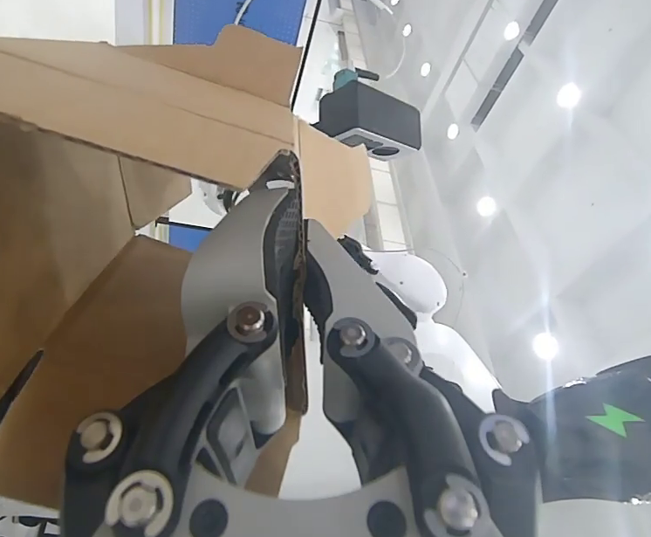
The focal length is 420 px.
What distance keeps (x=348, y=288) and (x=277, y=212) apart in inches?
1.28

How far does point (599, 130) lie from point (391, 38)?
154.45 inches

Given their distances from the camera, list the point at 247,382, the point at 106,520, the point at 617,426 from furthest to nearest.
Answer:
1. the point at 617,426
2. the point at 247,382
3. the point at 106,520

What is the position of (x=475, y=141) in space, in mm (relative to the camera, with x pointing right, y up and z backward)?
(2038, 1728, -5625)

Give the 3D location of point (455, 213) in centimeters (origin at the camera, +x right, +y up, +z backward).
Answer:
(179.3, 75.8, -579.7)

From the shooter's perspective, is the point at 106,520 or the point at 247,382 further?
the point at 247,382

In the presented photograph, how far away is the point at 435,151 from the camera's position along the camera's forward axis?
614.6 cm

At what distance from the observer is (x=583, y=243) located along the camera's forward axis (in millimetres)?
4588

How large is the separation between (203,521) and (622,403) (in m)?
0.630

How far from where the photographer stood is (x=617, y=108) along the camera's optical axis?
4365mm

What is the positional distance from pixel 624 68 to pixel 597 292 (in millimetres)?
2395

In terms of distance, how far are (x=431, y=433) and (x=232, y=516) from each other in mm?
33

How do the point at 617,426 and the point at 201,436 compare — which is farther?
the point at 617,426

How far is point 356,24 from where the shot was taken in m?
7.239

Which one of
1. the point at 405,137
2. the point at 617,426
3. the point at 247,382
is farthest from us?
the point at 617,426

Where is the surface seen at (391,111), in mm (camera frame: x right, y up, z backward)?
(41, 97, -252)

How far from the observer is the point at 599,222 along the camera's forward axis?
4.474 meters

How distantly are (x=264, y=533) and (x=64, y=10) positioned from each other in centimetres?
56.0

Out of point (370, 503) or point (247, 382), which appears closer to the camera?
point (370, 503)

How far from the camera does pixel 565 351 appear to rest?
458.7cm

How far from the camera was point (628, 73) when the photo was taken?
4.239m

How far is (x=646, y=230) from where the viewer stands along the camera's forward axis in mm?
4197

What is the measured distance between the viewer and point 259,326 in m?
0.085
